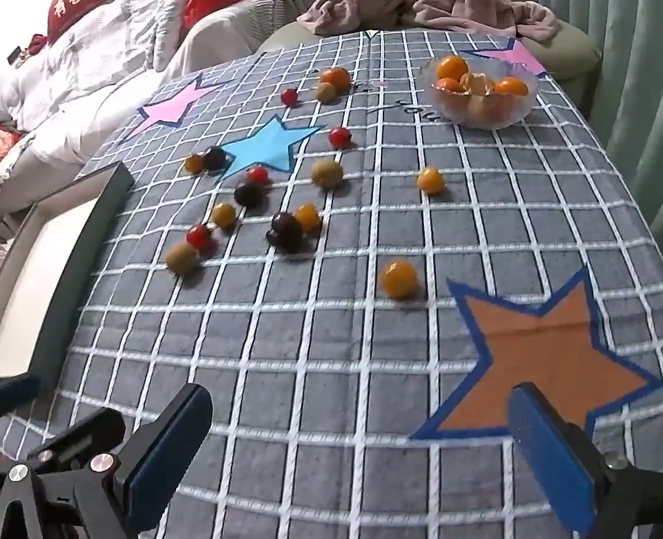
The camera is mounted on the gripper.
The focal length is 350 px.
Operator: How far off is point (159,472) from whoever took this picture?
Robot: 0.072 meters
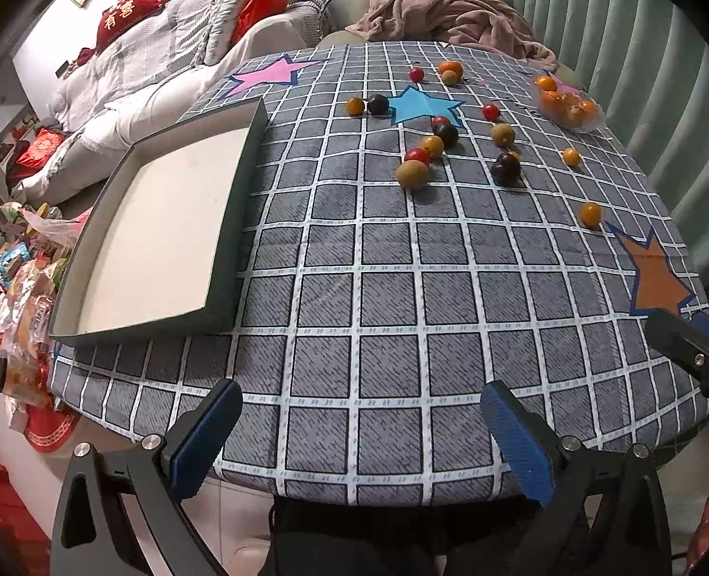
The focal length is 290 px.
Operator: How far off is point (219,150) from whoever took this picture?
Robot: 0.281 meters
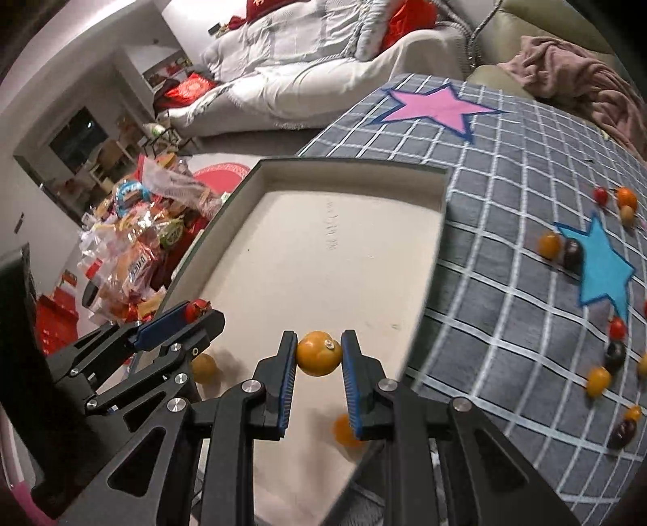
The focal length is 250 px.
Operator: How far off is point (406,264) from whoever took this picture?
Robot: 0.181 meters
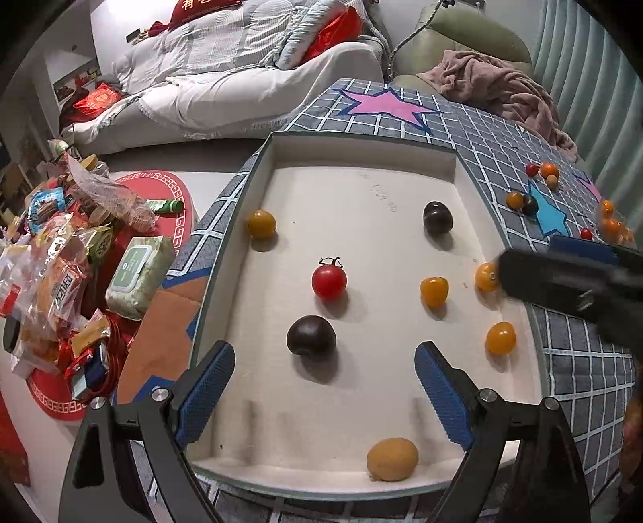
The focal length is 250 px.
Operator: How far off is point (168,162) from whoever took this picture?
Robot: 1.222 meters
